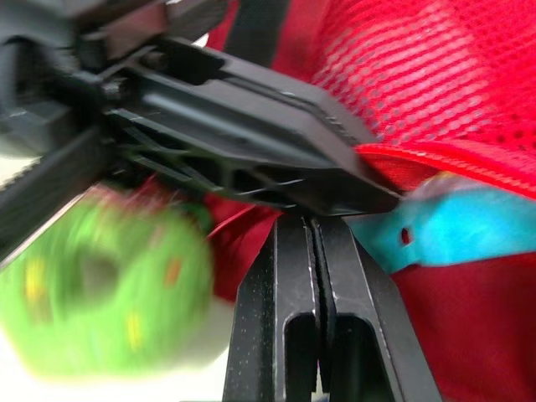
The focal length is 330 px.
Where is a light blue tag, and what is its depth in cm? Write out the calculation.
Location: (469, 235)
Edges: (436, 179), (450, 264)
Size in pixels = √((450 - 436)² + (264 - 179)²) = 86 px
True size ≈ 2.1 cm
Distance = focal length · true size / size in pixels = 330 · 2.1 / 86 = 8.1 cm
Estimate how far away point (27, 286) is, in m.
0.094
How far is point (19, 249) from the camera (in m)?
0.071
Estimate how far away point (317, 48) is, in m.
0.111
